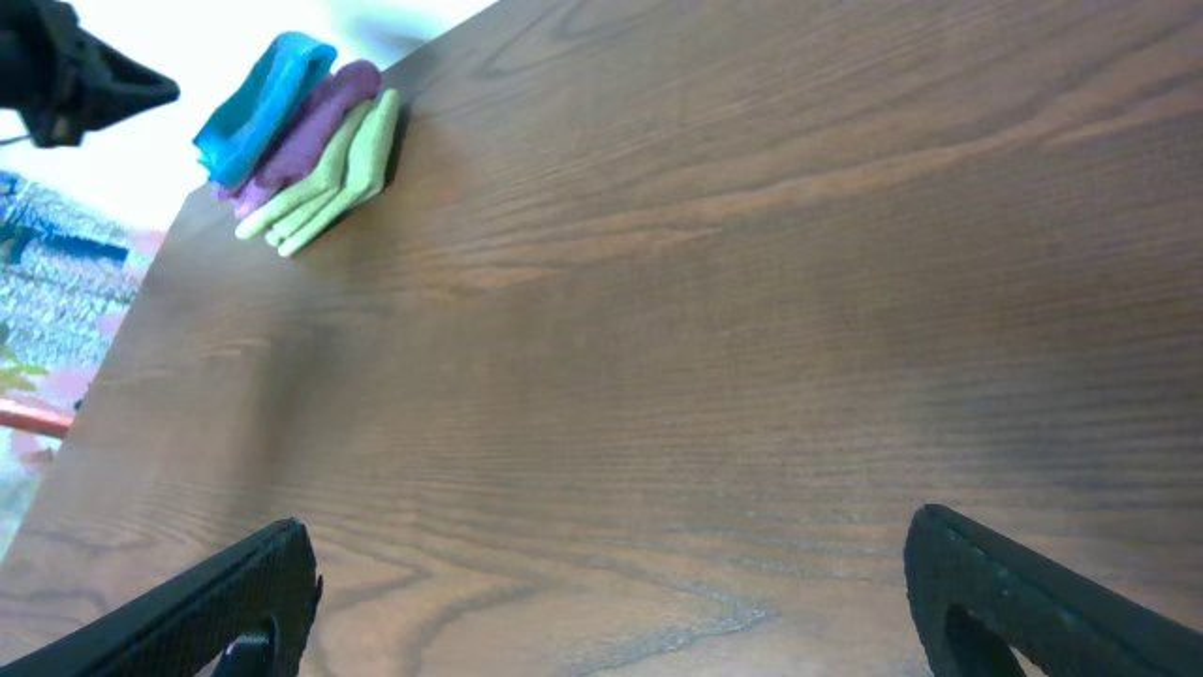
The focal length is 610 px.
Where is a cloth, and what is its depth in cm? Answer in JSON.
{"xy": [252, 115], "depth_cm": 54.3}
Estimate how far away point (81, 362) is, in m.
1.067
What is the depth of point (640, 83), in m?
0.405
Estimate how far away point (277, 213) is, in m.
0.580
